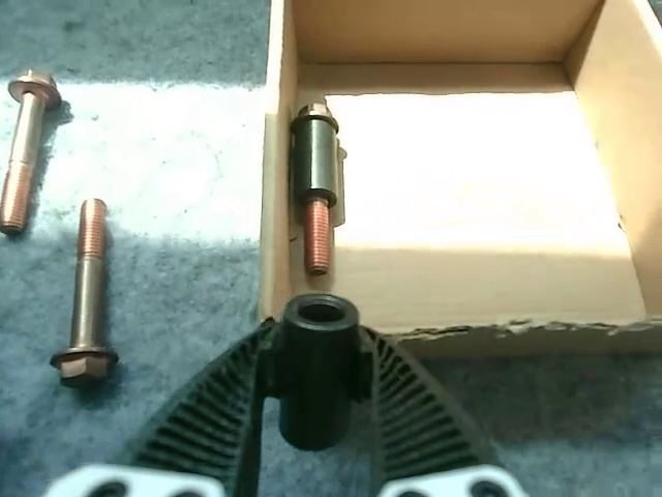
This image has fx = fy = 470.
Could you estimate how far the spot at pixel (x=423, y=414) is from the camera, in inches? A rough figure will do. 4 inches.
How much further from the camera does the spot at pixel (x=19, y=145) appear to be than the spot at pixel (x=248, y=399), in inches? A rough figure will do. 4 inches.
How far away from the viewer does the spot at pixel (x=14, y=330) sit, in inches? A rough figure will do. 7 inches.
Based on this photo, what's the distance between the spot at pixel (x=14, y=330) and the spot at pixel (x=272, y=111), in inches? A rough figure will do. 5 inches.
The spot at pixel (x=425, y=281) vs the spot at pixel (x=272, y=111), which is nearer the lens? The spot at pixel (x=272, y=111).
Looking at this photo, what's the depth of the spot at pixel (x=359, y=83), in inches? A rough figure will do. 9 inches.
